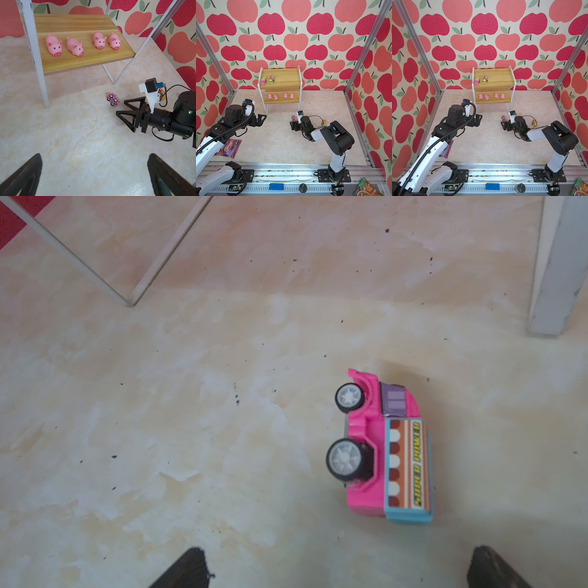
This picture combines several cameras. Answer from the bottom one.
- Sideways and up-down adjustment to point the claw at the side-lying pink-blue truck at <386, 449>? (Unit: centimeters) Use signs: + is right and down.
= [+1.7, -2.1]
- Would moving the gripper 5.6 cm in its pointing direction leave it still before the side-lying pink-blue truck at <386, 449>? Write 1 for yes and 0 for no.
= 0
